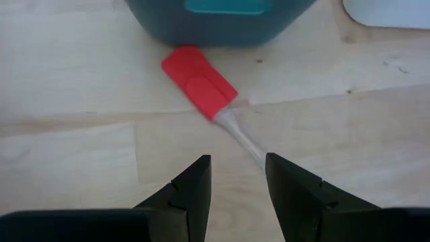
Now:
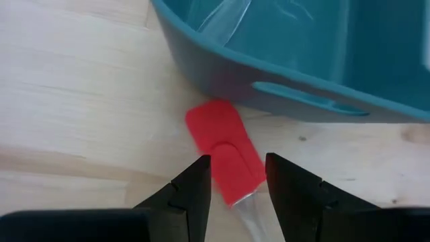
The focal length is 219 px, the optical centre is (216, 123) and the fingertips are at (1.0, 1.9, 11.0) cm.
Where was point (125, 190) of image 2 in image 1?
[132, 128]
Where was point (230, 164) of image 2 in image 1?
[203, 88]
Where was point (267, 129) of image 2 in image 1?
[229, 60]
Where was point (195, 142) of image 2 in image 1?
[173, 81]
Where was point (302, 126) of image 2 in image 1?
[257, 51]
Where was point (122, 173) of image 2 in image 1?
[125, 116]
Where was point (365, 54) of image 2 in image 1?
out of view
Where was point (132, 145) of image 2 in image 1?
[128, 95]
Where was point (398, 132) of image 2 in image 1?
[339, 37]
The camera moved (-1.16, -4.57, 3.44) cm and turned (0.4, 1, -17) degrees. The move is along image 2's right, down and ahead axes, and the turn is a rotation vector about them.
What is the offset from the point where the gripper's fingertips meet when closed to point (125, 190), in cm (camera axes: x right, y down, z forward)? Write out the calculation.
In image 1: (132, 128)
Lens distortion: small
Corrected for the turn = (132, 128) rotated by (-0.4, -1, 17) degrees = (130, 104)
Disparity in y = 104 - 190 = -86 px
Pixels from centre = 104 - 123 = -19 px
Depth = (focal length × move down - pixels from centre × move ahead) / disparity = (219 × (-4.57) - (-19) × 3.44) / (-86) = (-1000.83 - (-65.36)) / (-86) = -935.47 / (-86) = 10.9 cm
Right of the camera = (x - centre x) × depth / focal length = (125 - 216) × 10.9 / 219 = -4.5 cm
Down from the camera = (y - centre y) × depth / focal length = (190 - 123) × 10.9 / 219 = 3.3 cm
From the fingertips = (right, down, depth) - fingertips = (-4.5, 3.3, 10.9) - (1.0, 1.9, 11.0) = (-5.5, 1.4, -0.1) cm
Would closing now pinch that exact spot? no
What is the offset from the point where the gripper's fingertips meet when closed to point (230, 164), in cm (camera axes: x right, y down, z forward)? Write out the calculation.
In image 1: (203, 88)
Lens distortion: small
Corrected for the turn = (203, 88) rotated by (-0.4, -1, 17) degrees = (210, 87)
Disparity in y = 87 - 164 = -77 px
Pixels from centre = 87 - 123 = -36 px
Depth = (focal length × move down - pixels from centre × move ahead) / disparity = (219 × (-4.57) - (-36) × 3.44) / (-77) = (-1000.83 - (-123.84)) / (-77) = -876.99 / (-77) = 11.4 cm
Right of the camera = (x - centre x) × depth / focal length = (230 - 216) × 11.4 / 219 = 0.7 cm
Down from the camera = (y - centre y) × depth / focal length = (164 - 123) × 11.4 / 219 = 2.1 cm
From the fingertips = (right, down, depth) - fingertips = (0.7, 2.1, 11.4) - (1.0, 1.9, 11.0) = (-0.3, 0.2, 0.4) cm
Would closing now pinch that exact spot? yes
